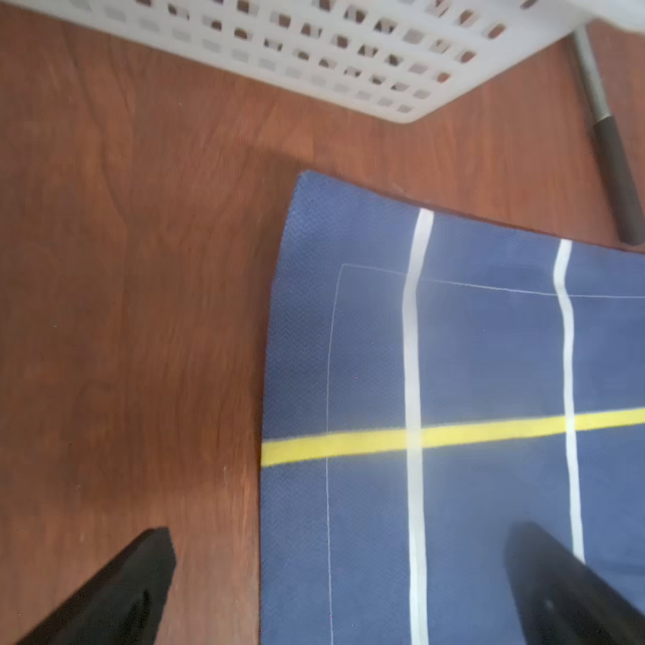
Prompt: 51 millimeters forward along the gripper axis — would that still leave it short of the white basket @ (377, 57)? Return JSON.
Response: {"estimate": true}

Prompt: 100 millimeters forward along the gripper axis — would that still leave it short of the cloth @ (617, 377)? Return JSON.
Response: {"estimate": true}

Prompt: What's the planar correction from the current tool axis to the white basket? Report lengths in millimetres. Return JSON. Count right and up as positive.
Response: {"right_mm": 12, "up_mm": 111}

